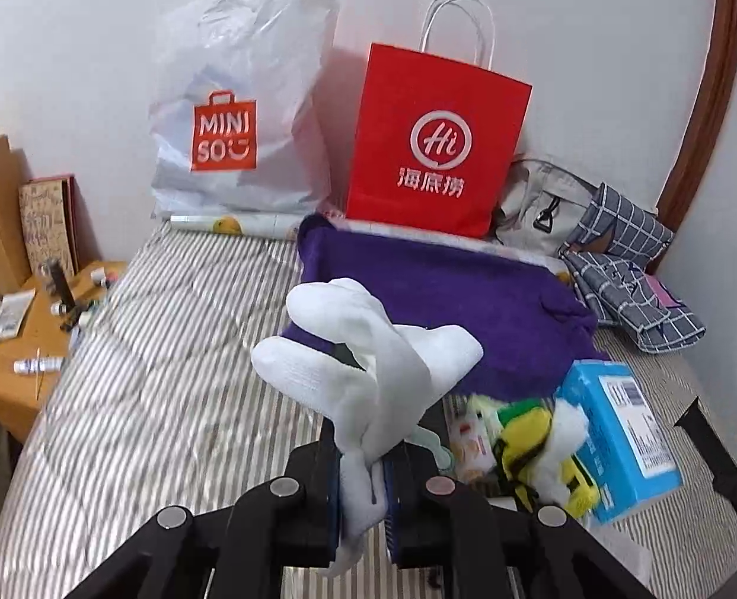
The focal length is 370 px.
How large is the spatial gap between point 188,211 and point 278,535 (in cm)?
47.8

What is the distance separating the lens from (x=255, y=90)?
362mm

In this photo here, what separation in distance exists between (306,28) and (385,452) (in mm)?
451

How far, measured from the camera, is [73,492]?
7.04 inches

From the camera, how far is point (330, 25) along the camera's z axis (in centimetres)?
36.6

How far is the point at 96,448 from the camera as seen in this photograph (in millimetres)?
213

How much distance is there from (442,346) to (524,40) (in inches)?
23.82

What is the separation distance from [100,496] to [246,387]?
0.16 meters

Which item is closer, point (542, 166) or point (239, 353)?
point (239, 353)

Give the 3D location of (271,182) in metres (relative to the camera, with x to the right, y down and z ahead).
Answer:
(-0.122, -0.151, 0.438)

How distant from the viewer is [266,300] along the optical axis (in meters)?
0.39

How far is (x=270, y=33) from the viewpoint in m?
0.33

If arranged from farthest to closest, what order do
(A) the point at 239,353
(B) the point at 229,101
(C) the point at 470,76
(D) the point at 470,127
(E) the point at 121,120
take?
(E) the point at 121,120, (D) the point at 470,127, (C) the point at 470,76, (B) the point at 229,101, (A) the point at 239,353

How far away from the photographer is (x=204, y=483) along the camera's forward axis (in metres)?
0.22

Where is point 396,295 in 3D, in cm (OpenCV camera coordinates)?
(3.3, -0.5, 42.6)

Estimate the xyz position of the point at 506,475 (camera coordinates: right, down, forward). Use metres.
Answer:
(0.106, 0.131, 0.238)

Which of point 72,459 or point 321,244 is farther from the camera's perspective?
point 321,244

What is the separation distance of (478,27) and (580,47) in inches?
7.88

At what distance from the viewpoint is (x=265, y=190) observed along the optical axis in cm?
44.3

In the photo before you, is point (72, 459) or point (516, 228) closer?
point (72, 459)

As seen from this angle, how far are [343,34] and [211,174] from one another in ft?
0.96

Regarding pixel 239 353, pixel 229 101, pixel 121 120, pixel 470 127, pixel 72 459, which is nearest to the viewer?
pixel 72 459

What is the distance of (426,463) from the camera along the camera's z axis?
89 mm
